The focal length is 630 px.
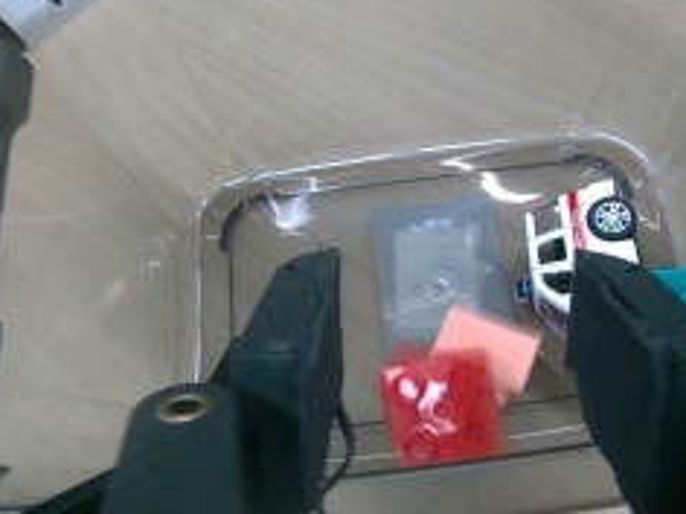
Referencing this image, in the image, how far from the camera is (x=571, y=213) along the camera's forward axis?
0.21 metres

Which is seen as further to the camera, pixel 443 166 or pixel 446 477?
pixel 443 166

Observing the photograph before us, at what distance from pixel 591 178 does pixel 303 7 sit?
162 mm

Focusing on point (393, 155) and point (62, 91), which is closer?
point (62, 91)

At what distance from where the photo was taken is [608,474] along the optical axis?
0.10 m

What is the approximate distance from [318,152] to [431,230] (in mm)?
62

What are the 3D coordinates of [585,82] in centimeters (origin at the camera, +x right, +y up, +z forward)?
(11.1, 8.0, 27.9)

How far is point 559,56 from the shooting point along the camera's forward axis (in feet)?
0.94

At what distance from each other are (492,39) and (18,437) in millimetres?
250

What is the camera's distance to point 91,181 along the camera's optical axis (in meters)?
0.23

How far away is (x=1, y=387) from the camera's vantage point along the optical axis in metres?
0.15

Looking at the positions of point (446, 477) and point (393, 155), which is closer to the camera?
point (446, 477)

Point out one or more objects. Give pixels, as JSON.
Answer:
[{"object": "toy car", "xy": [568, 245]}, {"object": "red brick", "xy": [443, 408]}]

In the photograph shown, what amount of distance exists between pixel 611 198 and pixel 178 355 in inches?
6.75

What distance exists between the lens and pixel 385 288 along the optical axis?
252 millimetres

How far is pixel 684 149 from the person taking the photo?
0.778ft

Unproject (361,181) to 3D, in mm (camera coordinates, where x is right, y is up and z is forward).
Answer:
(9, 32, 271)

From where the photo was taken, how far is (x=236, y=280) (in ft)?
0.86
